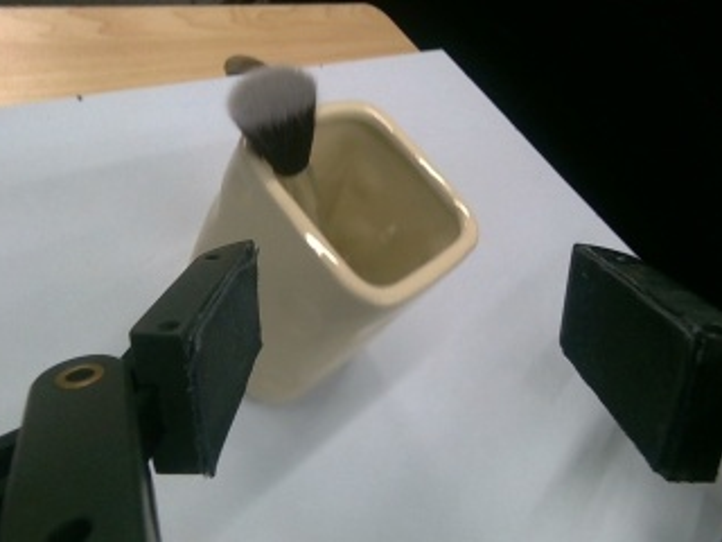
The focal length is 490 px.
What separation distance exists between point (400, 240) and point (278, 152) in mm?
87

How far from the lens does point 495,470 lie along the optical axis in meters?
0.276

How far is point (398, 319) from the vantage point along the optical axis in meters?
0.301

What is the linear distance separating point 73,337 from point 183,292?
0.158 metres

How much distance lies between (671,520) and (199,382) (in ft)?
1.208

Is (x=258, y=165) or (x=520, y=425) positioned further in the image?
(x=520, y=425)

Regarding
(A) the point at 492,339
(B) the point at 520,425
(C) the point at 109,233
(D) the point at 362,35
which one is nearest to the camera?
(C) the point at 109,233

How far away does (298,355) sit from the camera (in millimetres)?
186

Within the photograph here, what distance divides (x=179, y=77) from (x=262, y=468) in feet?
0.917

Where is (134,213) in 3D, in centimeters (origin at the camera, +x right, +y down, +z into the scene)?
(-11.7, -3.0, 25.3)

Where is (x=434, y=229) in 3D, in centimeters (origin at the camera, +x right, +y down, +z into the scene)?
(3.1, -1.8, 20.9)

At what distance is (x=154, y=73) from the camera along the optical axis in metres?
0.343

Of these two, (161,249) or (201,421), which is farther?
(161,249)

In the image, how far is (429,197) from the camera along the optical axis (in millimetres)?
207

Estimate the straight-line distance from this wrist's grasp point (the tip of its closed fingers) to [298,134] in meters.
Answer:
0.069

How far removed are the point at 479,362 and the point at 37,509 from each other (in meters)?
0.290

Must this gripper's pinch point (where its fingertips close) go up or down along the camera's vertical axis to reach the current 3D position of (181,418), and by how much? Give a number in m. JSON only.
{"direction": "down", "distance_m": 0.020}

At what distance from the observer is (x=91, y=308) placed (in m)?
0.218

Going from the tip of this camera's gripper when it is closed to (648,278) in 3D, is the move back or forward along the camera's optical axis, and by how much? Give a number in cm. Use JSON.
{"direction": "back", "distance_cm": 2.4}

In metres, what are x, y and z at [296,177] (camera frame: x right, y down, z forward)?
(-0.021, -0.031, 0.164)

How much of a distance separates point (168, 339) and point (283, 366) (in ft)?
0.428

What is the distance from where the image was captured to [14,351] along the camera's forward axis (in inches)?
7.71

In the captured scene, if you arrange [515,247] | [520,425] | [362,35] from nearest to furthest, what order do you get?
[520,425] → [515,247] → [362,35]

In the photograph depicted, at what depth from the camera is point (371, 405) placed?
0.260 m

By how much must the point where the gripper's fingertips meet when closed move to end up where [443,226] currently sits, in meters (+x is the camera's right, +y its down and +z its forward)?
(0.024, -0.020, 0.093)

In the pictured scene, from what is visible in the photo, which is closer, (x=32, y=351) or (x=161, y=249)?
(x=32, y=351)

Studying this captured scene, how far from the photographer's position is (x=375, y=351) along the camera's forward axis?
0.280 m
